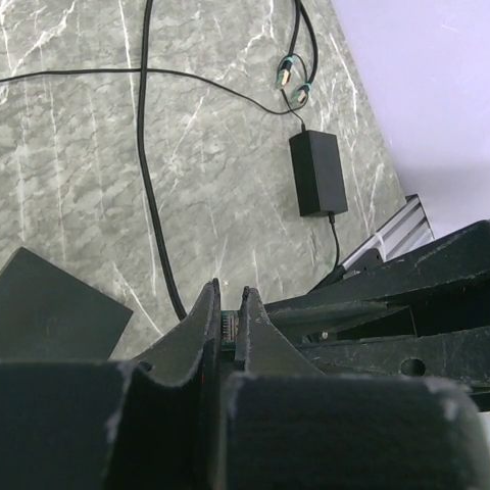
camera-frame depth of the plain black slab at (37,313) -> 28.7 centimeters
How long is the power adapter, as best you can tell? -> 10.7 centimeters
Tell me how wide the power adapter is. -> 6.4 centimeters
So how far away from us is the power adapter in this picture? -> 49.7 centimeters
